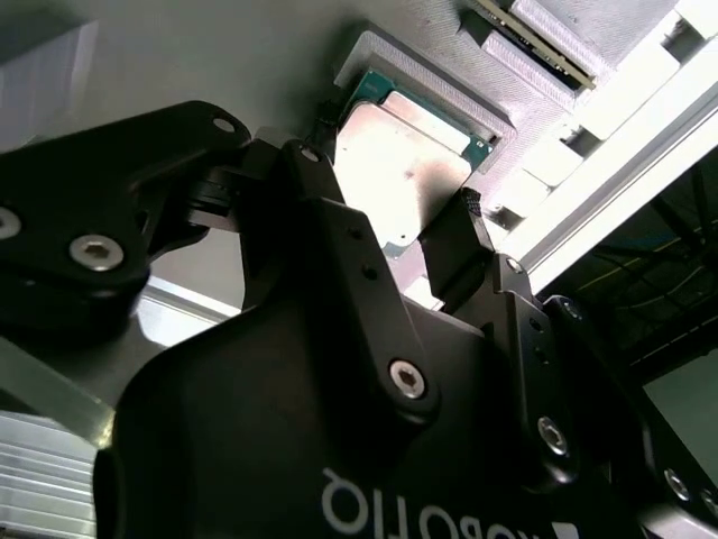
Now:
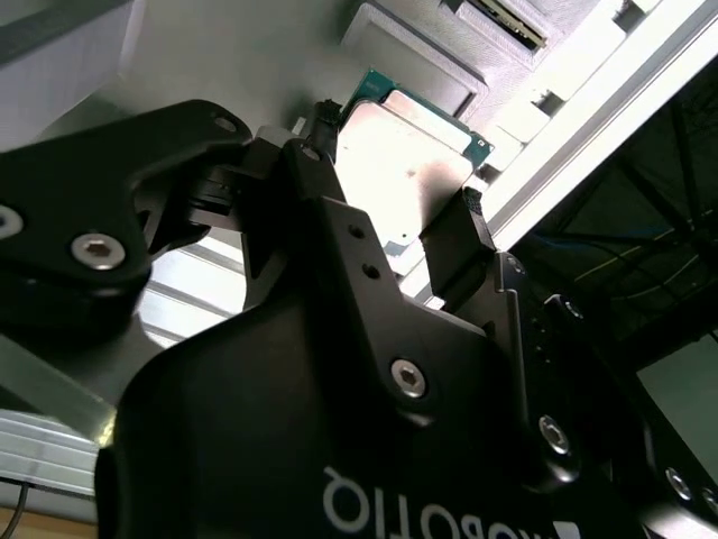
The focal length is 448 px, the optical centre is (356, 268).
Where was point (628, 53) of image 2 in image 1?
[681, 87]
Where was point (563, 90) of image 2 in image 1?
[601, 129]
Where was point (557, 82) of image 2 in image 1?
[593, 120]
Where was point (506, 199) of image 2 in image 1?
[528, 247]
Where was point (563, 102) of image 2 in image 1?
[600, 142]
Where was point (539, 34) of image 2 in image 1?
[585, 71]
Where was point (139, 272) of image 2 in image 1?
on the gripper
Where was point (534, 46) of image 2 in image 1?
[578, 86]
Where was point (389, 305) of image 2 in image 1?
on the gripper
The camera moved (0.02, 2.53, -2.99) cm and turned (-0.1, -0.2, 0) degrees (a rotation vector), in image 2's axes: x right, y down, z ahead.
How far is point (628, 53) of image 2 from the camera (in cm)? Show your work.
In image 1: (681, 87)
Lens distortion: small
Without the rotation = (681, 87) rotated by (0.1, 0.2, 0) degrees = (684, 86)
Disparity in x = 684 − 628 = 56 px
Pixels from centre = 684 − 356 = 328 px
Depth = (focal length × move right − pixels from centre × move ahead) / disparity = (448 × 0.02 − 328 × (-2.99)) / 56 = (8.96 − (-980.72)) / 56 = 989.68 / 56 = 17.7 cm
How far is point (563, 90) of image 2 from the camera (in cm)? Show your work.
In image 1: (601, 129)
Lens distortion: small
Without the rotation = (601, 129) rotated by (0.1, 0.2, 0) degrees = (603, 128)
Disparity in x = 603 − 563 = 40 px
Pixels from centre = 603 − 356 = 247 px
Depth = (focal length × move right − pixels from centre × move ahead) / disparity = (448 × 0.02 − 247 × (-2.99)) / 40 = (8.96 − (-738.53)) / 40 = 747.49 / 40 = 18.7 cm
